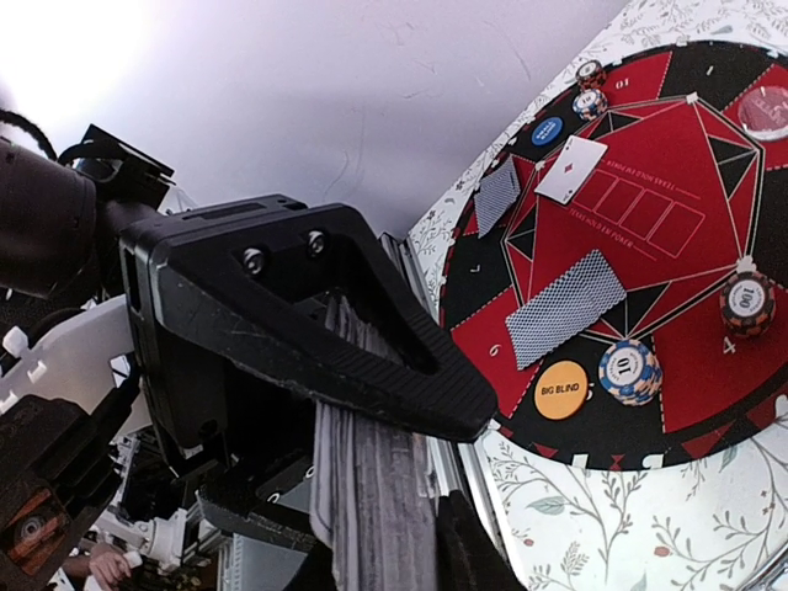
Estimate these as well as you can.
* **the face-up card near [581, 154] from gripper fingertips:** 43.8 cm
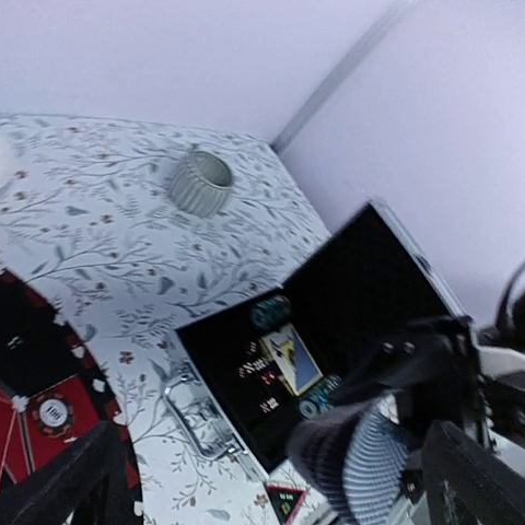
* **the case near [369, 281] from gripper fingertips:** 39.1 cm
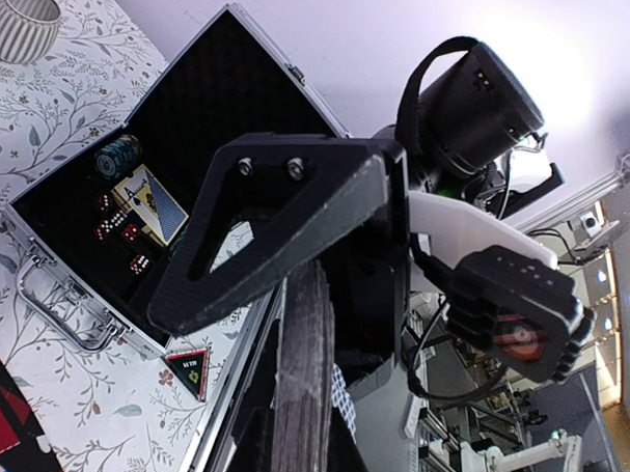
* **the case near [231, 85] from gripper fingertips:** 34.4 cm
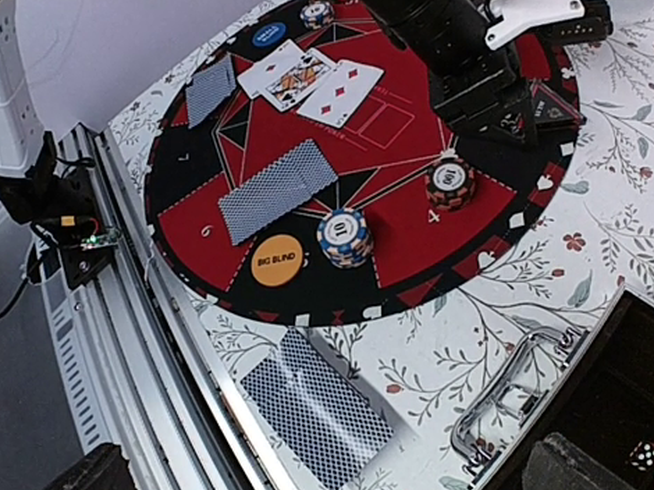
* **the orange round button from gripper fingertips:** 31.6 cm
